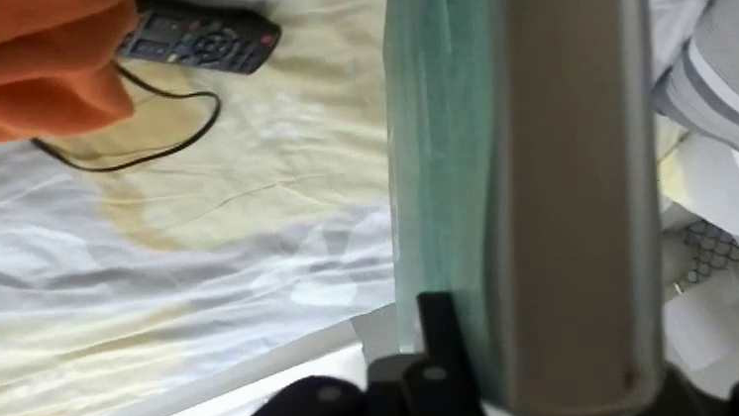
**Question:** How long would a straight line from the spot at (328, 220) to the spot at (102, 292) be in centimeters?
**Answer:** 24.2

**Question:** Is the distance from the camera to the spot at (558, 95) greater than the distance to the spot at (328, 220)? Yes or no?
**Answer:** No.

**Question:** Looking at this photo, is the spot at (316, 351) or the spot at (234, 152) farther from where the picture was taken?
**Answer:** spot at (316, 351)

**Question:** Measure how far the spot at (234, 152) and the spot at (316, 351) are from each other. In centimeters, please.
**Answer:** 63.3

**Question:** Measure the spot at (558, 95) to the spot at (97, 328), straight line. In centimeters, please.
**Answer:** 73.4

